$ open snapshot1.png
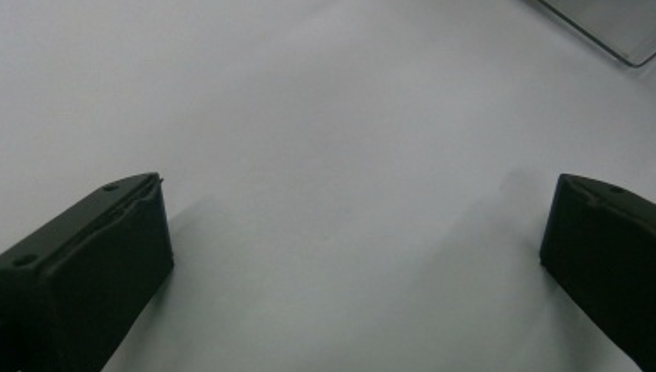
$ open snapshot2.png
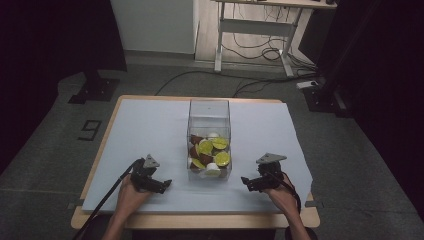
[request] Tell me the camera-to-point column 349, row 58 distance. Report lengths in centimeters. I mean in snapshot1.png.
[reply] approximately 13.0 centimeters
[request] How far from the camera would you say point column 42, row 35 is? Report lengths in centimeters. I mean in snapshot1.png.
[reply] approximately 13.6 centimeters
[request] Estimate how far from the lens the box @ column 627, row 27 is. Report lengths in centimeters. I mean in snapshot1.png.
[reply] approximately 13.3 centimeters
